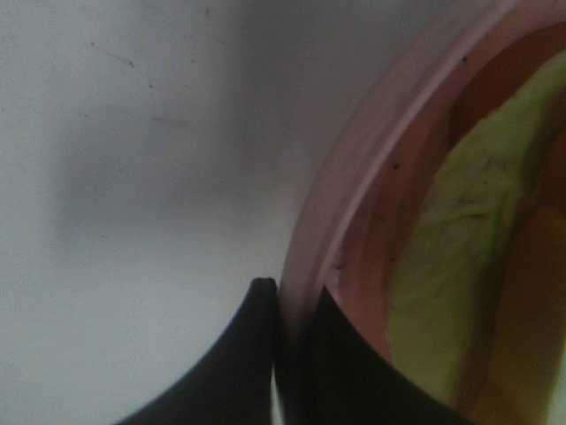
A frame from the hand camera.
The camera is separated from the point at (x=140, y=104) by 15.1 cm.
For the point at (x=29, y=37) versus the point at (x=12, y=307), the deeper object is the point at (x=12, y=307).
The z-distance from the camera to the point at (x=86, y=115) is 14.7 cm.
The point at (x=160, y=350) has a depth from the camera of 18.8 cm.
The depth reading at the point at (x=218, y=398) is 6.5 cm.
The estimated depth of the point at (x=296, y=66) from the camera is 16.5 cm.
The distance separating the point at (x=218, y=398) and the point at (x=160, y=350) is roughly 13.5 cm.
